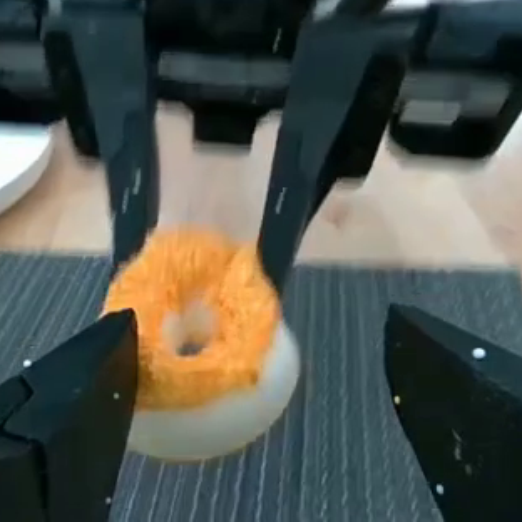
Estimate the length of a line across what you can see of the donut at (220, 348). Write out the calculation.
Actual size ≈ 4.9 cm
Edge pixels: (183, 228), (223, 454)
Size in the image = √((223 - 183)² + (454 - 228)²) = 230 px
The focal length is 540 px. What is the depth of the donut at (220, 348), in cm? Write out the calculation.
Distance from the camera = focal length · actual size / size in the image = 540 · 4.9 / 230 = 11.5 cm
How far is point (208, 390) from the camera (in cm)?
10.4
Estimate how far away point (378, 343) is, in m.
0.229
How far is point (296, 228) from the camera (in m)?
0.128
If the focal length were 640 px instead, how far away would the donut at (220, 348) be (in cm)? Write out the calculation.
Distance from the camera = focal length · actual size / size in the image = 640 · 4.9 / 230 = 13.6 cm
